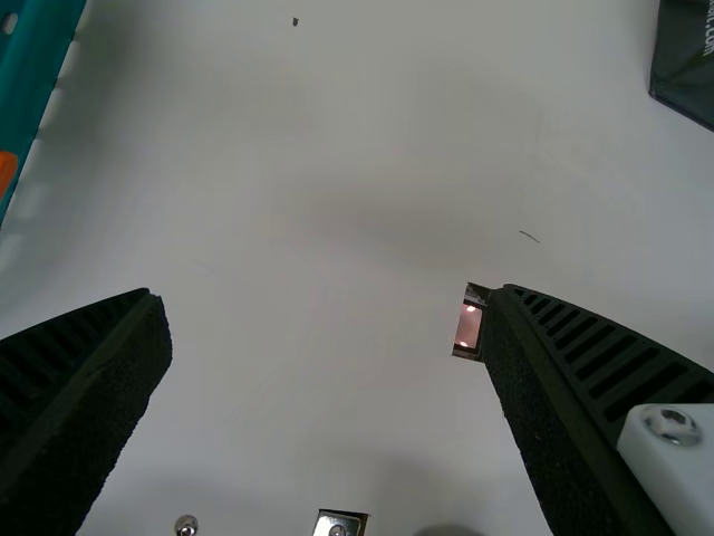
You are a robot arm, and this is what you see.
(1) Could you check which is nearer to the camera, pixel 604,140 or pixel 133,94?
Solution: pixel 133,94
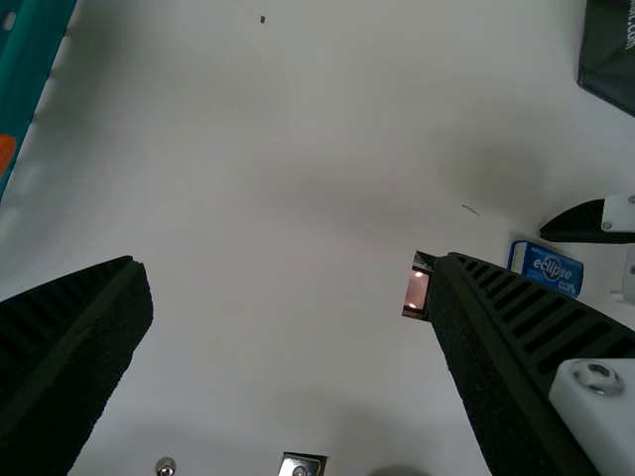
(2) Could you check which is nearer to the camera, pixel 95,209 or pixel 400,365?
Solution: pixel 95,209
